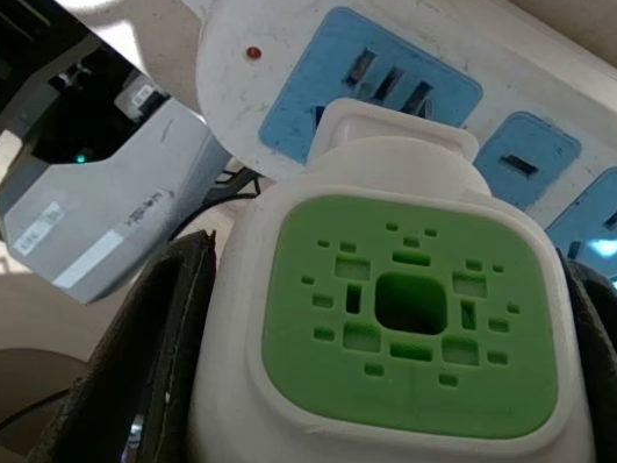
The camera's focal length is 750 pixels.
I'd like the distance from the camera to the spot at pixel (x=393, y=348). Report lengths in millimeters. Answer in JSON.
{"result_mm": 84}

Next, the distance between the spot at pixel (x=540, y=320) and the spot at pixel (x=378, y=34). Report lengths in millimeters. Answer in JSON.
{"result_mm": 88}

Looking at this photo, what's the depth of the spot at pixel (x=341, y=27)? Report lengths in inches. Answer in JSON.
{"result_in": 6.3}

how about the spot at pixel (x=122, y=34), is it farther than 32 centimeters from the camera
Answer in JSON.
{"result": false}

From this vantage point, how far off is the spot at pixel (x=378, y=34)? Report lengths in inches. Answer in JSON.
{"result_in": 6.3}

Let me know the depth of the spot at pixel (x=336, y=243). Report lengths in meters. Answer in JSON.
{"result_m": 0.093}

